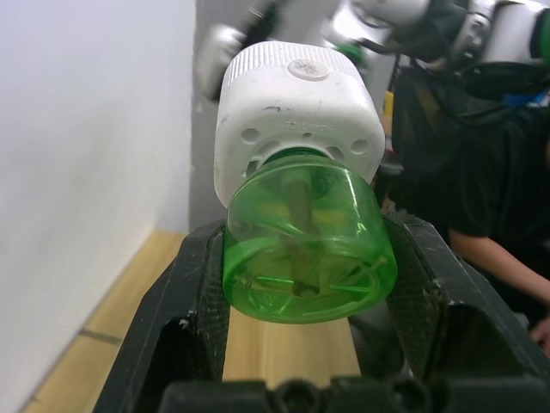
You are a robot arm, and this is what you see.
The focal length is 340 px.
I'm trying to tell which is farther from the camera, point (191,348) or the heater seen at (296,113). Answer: The heater seen at (296,113) is farther.
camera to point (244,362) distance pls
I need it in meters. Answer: It's roughly 0.362 meters from the lens.
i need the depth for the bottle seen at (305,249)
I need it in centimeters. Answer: Looks like 7.5 centimeters.
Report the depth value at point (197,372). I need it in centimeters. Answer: 6.7 centimeters.
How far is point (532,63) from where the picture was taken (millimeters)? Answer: That's 268 millimeters.
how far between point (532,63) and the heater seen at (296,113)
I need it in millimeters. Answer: My estimate is 277 millimeters.
